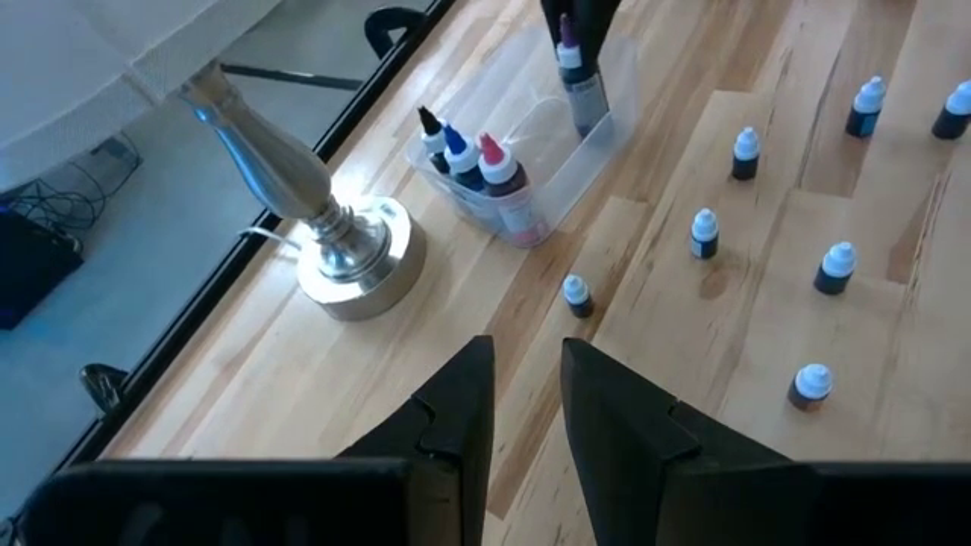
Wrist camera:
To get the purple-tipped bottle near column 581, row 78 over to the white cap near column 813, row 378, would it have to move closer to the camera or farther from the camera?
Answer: closer
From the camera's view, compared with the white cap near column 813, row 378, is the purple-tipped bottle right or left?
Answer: left
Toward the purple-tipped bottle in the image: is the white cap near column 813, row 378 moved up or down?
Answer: up
